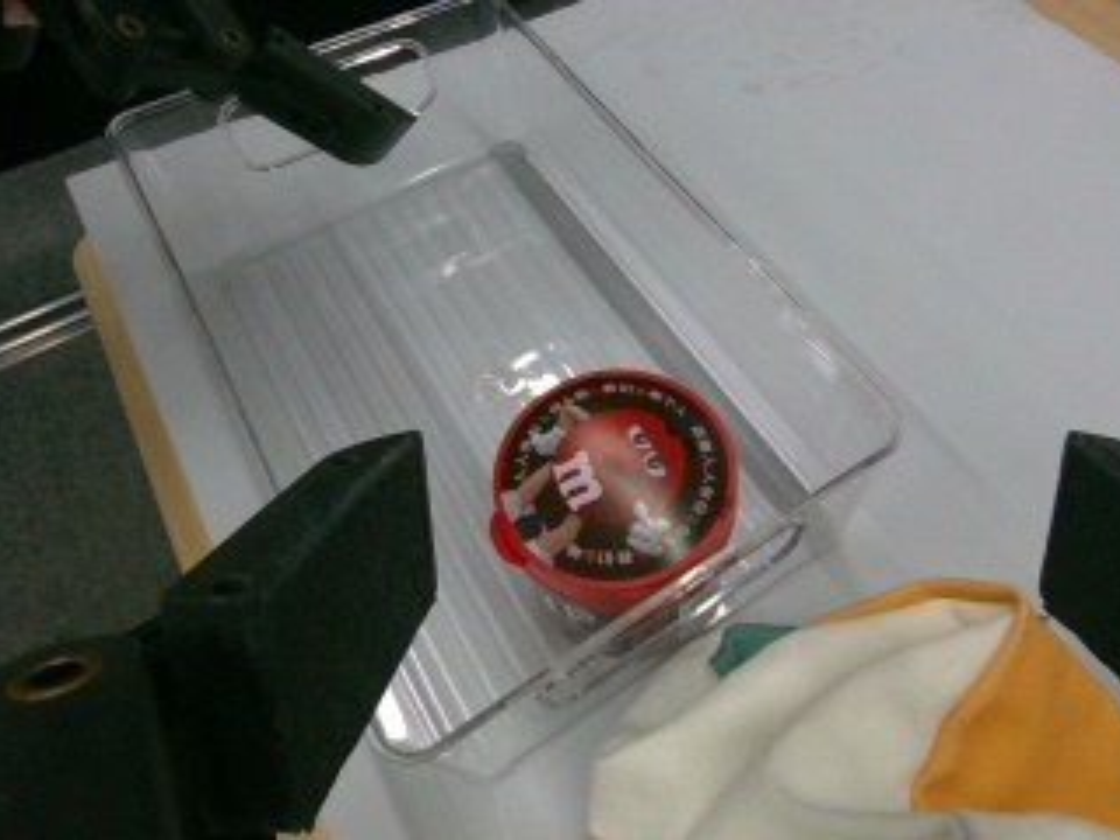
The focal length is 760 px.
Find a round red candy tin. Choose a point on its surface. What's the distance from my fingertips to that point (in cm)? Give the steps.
Where the fingertips would meet: pixel (734, 463), depth ~ 11.2 cm
Round red candy tin: pixel (617, 463), depth ~ 19.8 cm
Ahead = object depth - fingertip depth = 19.8 - 11.2 = 8.6 cm
Right of the fingertips ~ -2.3 cm
Down from the fingertips ~ 0.5 cm
Distance = sqrt(ahead**2 + right**2 + down**2) = sqrt(8.6**2 + (-2.3)**2 + 0.5**2) = 8.9 cm
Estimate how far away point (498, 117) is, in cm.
38.0
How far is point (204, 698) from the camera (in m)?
0.06
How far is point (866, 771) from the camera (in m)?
0.17
